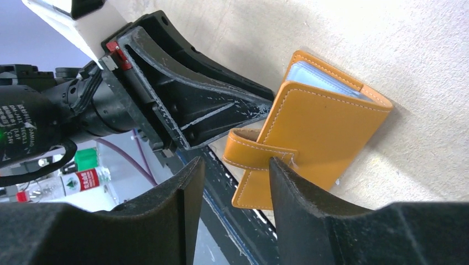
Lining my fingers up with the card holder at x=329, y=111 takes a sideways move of 5.3 cm right.
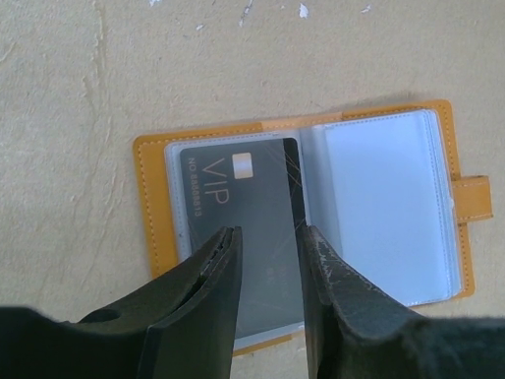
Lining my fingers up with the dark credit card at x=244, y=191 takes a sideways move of 1.3 cm left.
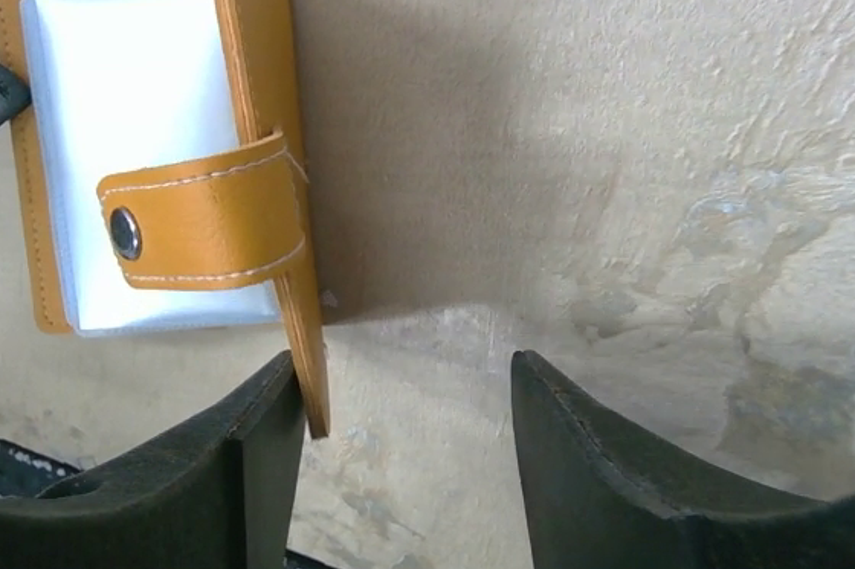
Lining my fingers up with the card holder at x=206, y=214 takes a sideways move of 3.6 cm left.
